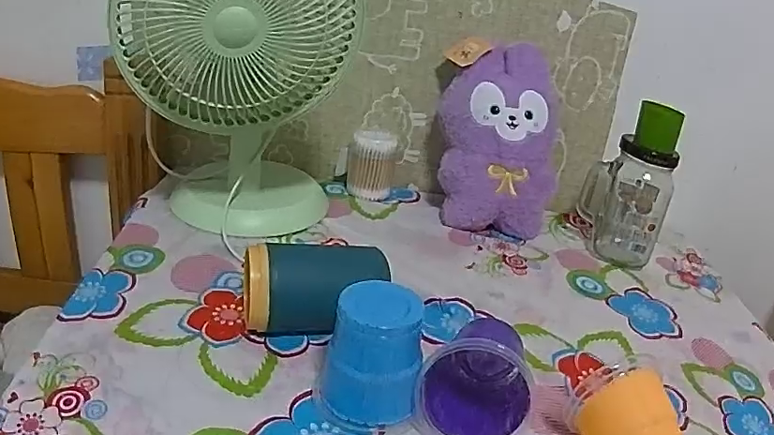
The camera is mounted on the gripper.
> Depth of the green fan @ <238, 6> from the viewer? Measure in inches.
17
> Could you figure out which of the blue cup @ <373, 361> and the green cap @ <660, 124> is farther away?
green cap
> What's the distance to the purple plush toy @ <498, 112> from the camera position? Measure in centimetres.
59
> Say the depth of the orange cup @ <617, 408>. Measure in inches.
13
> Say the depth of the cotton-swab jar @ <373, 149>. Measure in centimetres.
65
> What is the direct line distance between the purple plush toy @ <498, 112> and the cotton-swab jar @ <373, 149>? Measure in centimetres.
15
